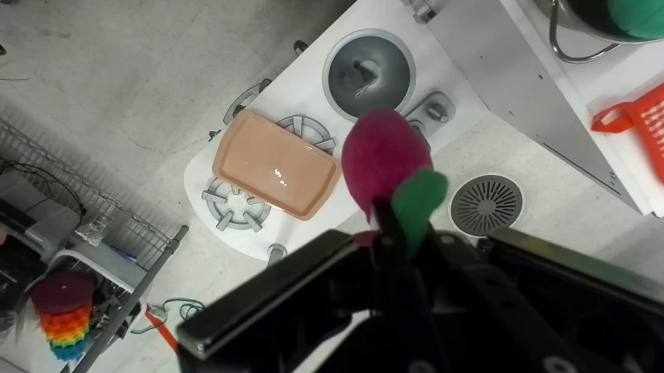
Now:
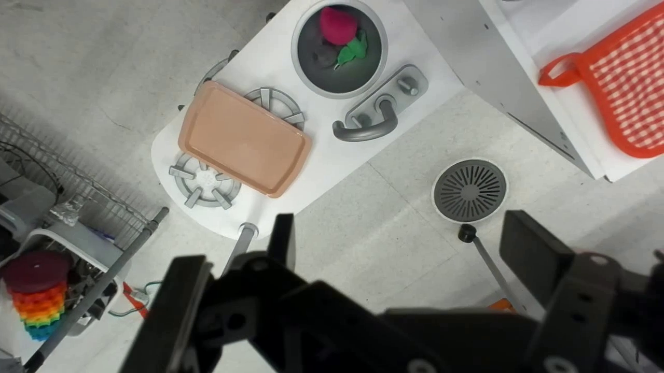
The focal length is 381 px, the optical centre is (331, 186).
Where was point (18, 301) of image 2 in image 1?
[46, 322]
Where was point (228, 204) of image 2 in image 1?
[258, 226]
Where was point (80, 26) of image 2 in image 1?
[105, 52]
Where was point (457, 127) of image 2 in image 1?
[474, 144]
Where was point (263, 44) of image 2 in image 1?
[295, 74]
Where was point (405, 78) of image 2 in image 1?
[434, 105]
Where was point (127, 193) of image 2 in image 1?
[148, 212]
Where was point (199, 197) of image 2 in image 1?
[230, 220]
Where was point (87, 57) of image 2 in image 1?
[112, 82]
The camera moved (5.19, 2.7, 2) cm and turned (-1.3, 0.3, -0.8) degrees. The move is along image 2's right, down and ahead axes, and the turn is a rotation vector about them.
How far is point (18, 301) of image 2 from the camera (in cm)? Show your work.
Match in image 1: (46, 322)
Lens distortion: small
With the camera's turn undone = (46, 322) rotated by (1.3, -0.3, 0.8) degrees = (43, 309)
Shift in x = 43 - 18 = 25 px
Pixels from centre = 43 - 331 = -288 px
Depth = (focal length * move right - pixels from centre * move ahead) / shift = (381 * 5.19 - (-288) * 2) / 25 = (1977.39 - (-576)) / 25 = 2553.39 / 25 = 102.1 cm
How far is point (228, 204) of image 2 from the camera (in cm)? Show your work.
Match in image 1: (258, 226)
Lens distortion: small
With the camera's turn undone = (258, 226) rotated by (1.3, -0.3, 0.8) degrees = (256, 216)
Shift in x = 256 - 228 = 28 px
Pixels from centre = 256 - 331 = -75 px
Depth = (focal length * move right - pixels from centre * move ahead) / shift = (381 * 5.19 - (-75) * 2) / 28 = (1977.39 - (-150)) / 28 = 2127.39 / 28 = 76.0 cm
